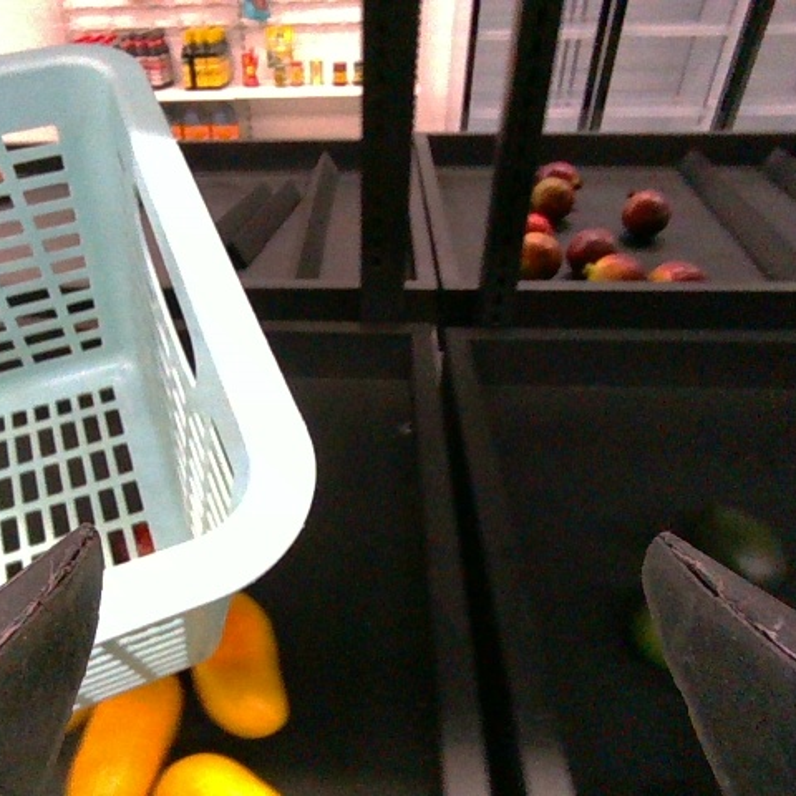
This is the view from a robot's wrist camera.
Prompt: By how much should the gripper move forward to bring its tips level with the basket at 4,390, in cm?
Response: 29.2cm

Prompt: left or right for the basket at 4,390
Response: left

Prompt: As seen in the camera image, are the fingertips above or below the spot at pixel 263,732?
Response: above

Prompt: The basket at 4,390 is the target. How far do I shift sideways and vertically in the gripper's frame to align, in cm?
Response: left: 21.0cm, down: 13.2cm

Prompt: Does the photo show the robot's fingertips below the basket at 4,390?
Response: yes

